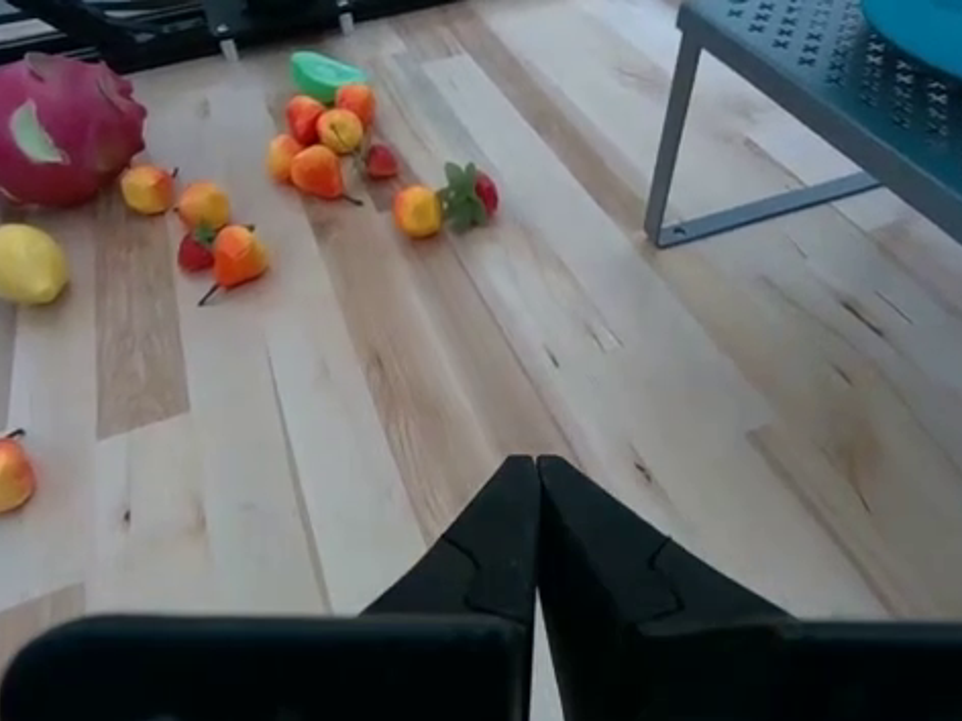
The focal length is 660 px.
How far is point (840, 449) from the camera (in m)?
0.298
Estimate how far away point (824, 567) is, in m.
0.264
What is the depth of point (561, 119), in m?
0.492
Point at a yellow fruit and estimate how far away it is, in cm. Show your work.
Position in the image: (17, 257)
Edges: (22, 225), (22, 302)
Apparent span = 302 - 225 = 77 px
Physical span ≈ 4.4 cm
Depth = focal length * physical span / apparent span = 660 * 4.4 / 77 = 37.7 cm
